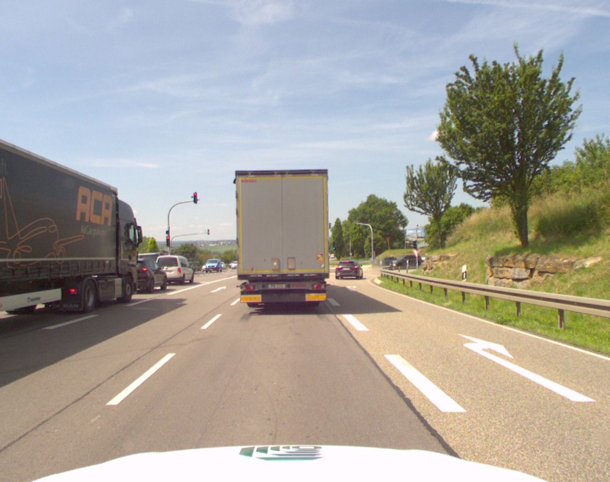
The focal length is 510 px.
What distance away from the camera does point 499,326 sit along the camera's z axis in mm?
11527

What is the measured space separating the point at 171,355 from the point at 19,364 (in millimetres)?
2256

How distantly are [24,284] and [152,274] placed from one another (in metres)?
11.2

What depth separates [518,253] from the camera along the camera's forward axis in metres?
18.7

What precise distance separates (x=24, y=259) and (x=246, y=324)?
518 cm

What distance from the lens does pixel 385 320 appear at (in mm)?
12585

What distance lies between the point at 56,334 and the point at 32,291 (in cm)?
236

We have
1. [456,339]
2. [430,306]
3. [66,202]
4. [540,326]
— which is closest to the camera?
[456,339]

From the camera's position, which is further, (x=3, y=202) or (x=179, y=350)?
(x=3, y=202)

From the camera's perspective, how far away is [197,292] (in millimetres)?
24467

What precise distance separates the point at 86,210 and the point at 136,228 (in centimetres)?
516

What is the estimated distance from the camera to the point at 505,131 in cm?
1719

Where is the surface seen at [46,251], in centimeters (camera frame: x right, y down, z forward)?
(-623, 25, 1182)

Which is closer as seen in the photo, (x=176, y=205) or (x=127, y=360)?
(x=127, y=360)

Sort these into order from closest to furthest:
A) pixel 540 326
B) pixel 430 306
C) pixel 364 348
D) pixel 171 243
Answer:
pixel 364 348, pixel 540 326, pixel 430 306, pixel 171 243

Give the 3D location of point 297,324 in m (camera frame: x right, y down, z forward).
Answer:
(-0.19, 1.94, 11.89)

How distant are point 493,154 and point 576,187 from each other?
859 cm

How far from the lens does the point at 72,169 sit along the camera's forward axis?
13366mm

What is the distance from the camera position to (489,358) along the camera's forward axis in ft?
25.5

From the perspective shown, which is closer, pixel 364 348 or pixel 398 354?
pixel 398 354

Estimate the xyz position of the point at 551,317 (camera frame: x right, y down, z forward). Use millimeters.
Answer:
(6101, 1905, 13027)

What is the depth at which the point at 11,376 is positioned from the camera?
6.51 m

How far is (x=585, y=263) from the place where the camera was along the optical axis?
15.7 m
